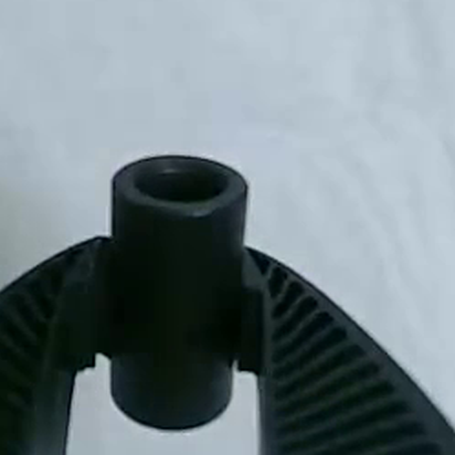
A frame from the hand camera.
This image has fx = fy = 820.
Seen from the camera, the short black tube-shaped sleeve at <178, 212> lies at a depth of 0.119 meters.
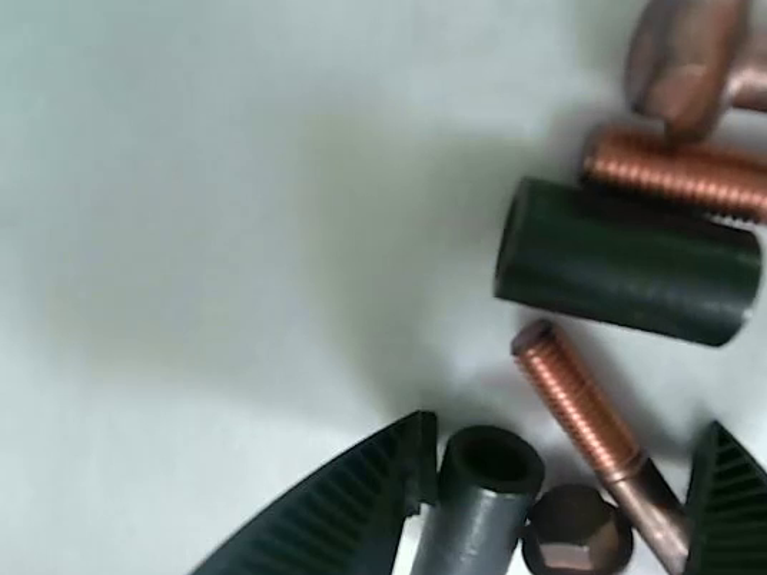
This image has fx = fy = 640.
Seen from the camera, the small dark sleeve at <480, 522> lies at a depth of 0.122 meters.
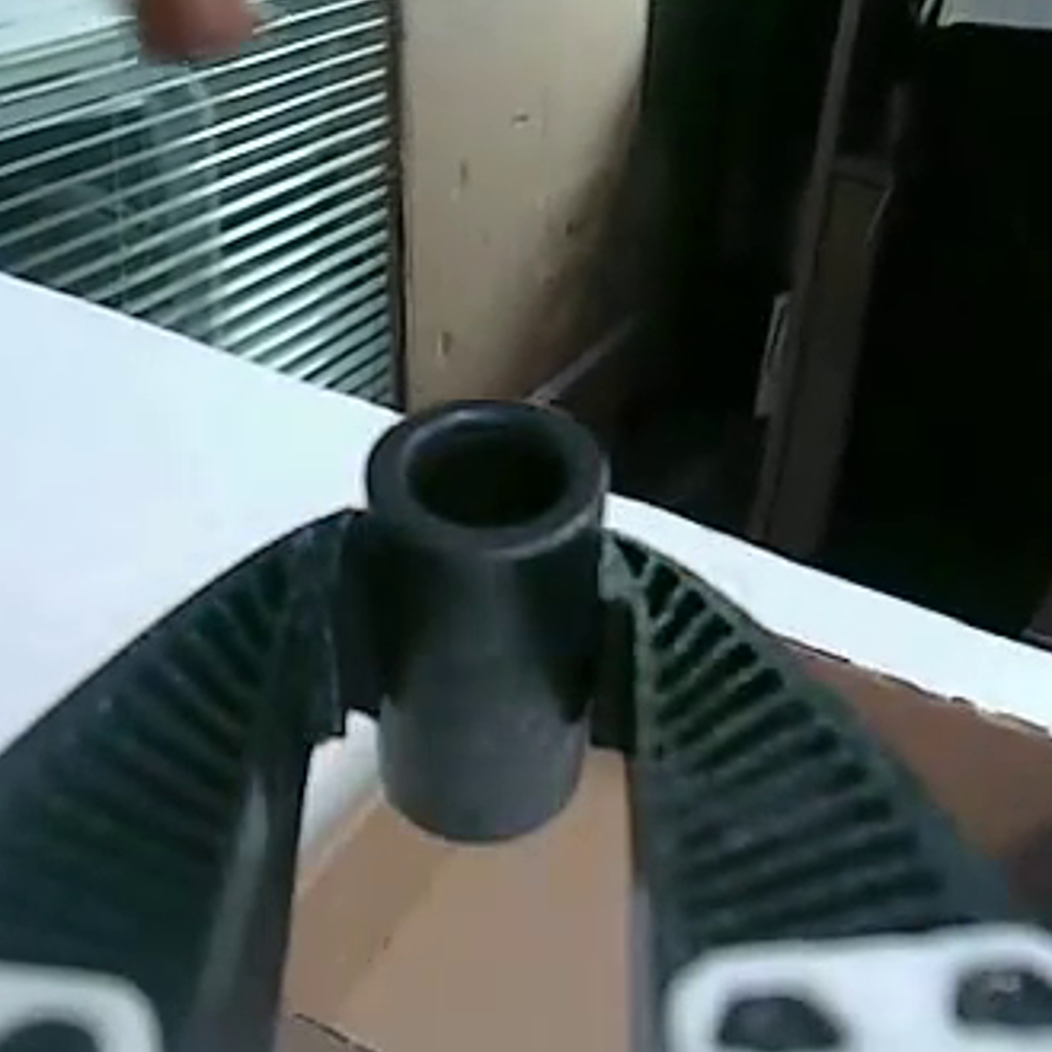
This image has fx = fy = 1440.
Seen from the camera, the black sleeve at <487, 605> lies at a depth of 0.120 meters.
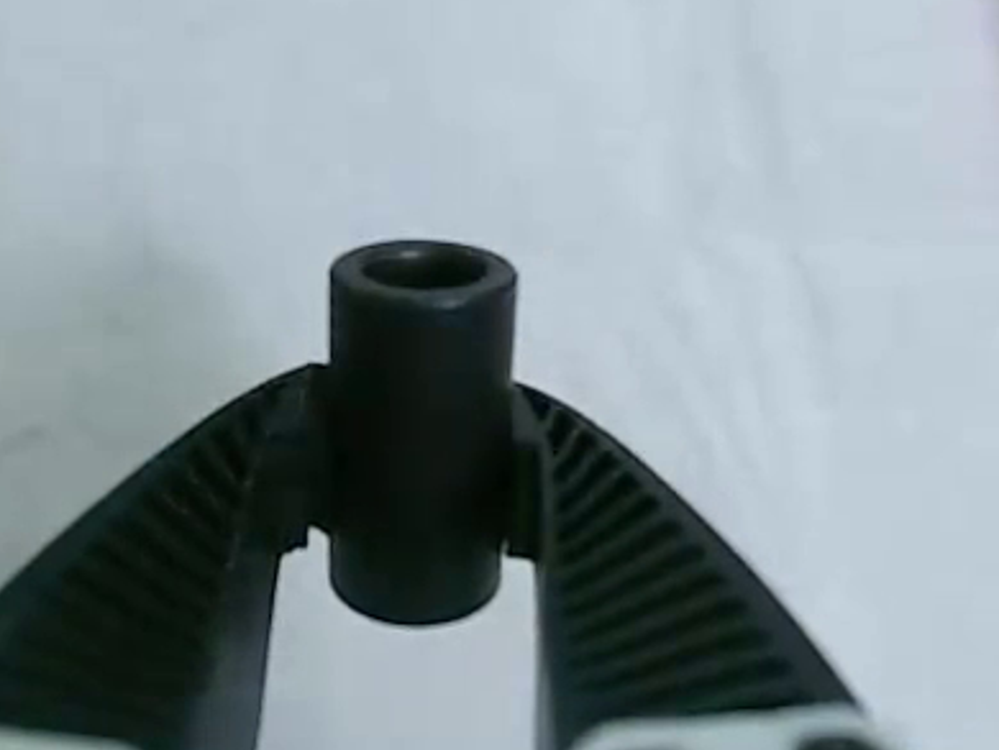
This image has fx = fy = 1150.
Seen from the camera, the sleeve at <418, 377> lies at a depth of 0.121 meters.
